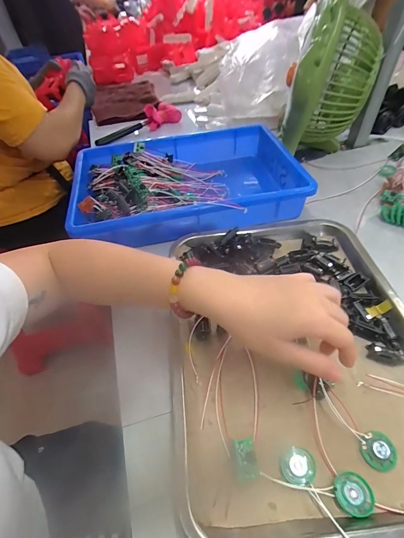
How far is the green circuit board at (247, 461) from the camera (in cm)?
24.3
